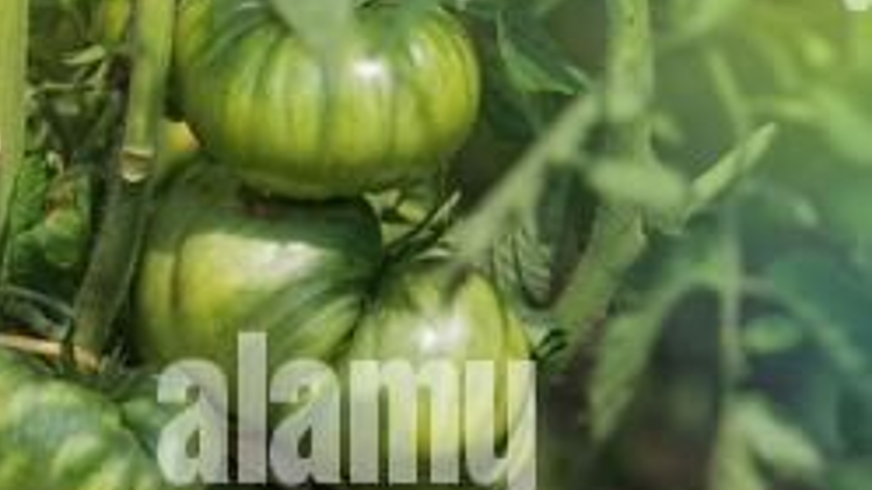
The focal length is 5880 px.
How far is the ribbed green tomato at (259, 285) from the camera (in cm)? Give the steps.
Endpoints: (140, 256), (361, 313)
True span ≈ 5.4 cm
Apparent span = √((361 - 140)² + (313 - 256)²) = 228 px
Depth = focal length · true span / apparent span = 5880 · 5.4 / 228 = 139.3 cm
